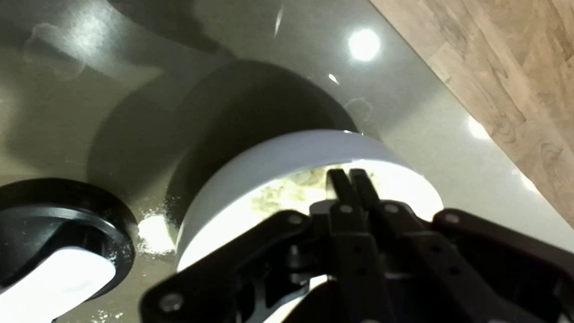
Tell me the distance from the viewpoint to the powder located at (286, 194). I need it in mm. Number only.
179
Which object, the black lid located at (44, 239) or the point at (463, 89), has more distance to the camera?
point at (463, 89)
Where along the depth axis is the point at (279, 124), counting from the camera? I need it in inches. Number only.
9.1
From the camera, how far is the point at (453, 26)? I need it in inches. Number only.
49.3
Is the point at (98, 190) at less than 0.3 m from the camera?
Yes.
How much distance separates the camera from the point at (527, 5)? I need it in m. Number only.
1.271
